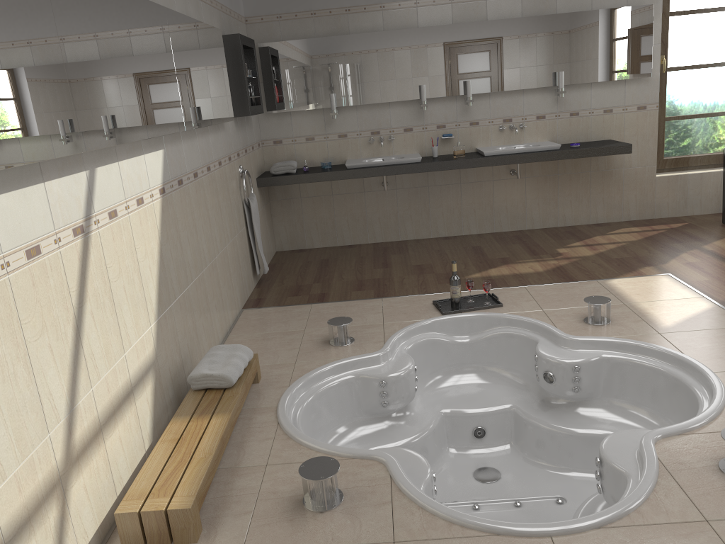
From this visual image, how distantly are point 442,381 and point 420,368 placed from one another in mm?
181

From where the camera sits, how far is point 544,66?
552cm

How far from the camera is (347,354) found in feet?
11.6

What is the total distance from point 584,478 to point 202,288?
232 centimetres

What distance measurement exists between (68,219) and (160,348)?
2.99ft

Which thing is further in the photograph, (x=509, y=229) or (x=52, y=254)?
(x=509, y=229)

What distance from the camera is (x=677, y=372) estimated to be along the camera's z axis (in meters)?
3.07

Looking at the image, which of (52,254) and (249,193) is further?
(249,193)

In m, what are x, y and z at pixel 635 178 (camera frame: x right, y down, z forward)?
(2.55, -0.88, 5.87)

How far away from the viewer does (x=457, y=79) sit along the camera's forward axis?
5567mm

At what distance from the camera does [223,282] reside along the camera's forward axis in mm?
4053

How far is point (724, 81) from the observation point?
580 centimetres

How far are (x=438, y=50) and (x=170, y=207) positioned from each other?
10.7 ft

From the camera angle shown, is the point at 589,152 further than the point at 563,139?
No

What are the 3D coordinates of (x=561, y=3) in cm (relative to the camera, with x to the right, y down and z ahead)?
(173, -233, 546)

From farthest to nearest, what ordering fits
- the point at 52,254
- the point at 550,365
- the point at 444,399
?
the point at 444,399 > the point at 550,365 > the point at 52,254

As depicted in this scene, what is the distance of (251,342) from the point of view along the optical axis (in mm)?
3855

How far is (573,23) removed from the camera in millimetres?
5425

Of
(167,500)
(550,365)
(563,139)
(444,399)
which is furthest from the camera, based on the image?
(563,139)

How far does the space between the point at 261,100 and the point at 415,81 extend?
1384 mm

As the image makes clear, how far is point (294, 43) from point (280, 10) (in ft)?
1.03

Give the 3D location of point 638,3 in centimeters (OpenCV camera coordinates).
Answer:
(240, -233, 545)

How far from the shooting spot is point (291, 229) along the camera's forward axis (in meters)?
6.05
